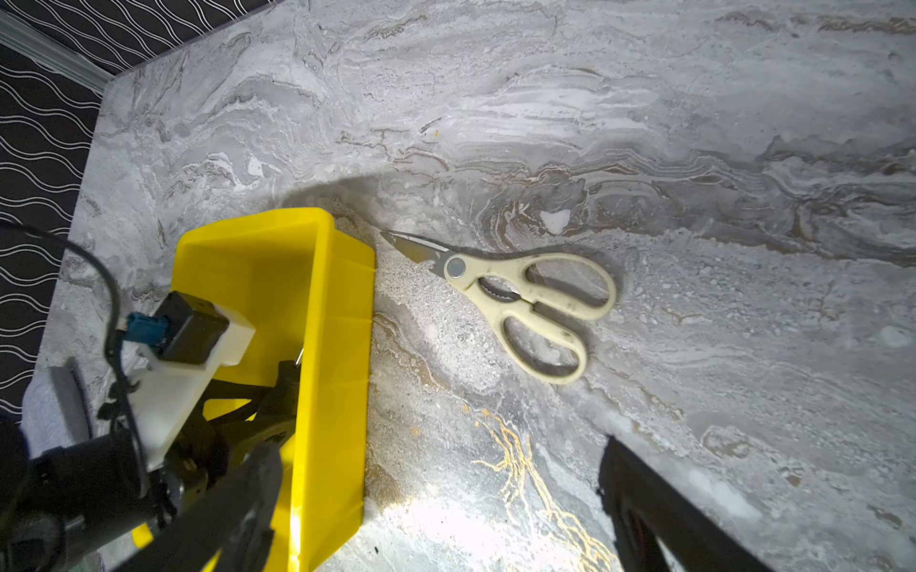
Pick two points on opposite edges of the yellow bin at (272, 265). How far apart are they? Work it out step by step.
Physical size ≈ 24.7 cm
Edges: (254, 215), (358, 527)
Size in pixels = sqrt((358 - 254)^2 + (527 - 215)^2) = 329 px
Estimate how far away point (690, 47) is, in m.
0.223
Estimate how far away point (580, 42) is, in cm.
25.5
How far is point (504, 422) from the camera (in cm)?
23.1
